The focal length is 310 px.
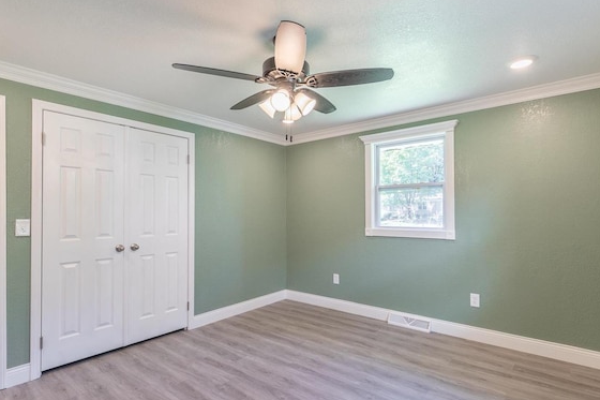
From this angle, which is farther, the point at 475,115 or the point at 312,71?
the point at 475,115

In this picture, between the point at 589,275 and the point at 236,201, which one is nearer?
the point at 589,275

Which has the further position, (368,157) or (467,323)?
(368,157)

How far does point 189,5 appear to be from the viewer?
176 centimetres

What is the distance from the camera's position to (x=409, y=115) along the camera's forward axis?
3.54 metres

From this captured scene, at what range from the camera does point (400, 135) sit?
144 inches

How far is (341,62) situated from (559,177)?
2.19 metres

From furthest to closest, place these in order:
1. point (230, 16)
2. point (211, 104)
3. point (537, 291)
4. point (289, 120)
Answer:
point (211, 104)
point (537, 291)
point (289, 120)
point (230, 16)

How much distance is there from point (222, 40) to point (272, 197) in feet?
9.05

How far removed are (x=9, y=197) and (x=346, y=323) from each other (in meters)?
3.35

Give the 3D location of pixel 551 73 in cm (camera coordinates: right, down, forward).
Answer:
(206, -104, 248)

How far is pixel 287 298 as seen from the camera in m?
4.68

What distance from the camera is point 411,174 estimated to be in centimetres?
365

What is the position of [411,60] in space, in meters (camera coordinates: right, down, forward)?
(0.84, -1.04, 2.31)

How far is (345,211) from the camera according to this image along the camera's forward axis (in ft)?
13.6

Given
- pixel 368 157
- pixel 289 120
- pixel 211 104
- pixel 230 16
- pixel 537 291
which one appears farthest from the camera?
pixel 368 157

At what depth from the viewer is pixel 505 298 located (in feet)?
9.51

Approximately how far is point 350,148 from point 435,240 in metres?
1.59

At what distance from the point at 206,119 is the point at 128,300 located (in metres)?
2.13

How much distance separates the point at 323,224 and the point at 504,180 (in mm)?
2248

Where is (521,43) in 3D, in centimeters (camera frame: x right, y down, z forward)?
(149, -105, 204)

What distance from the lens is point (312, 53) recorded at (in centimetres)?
221

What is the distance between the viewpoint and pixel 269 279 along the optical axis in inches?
177
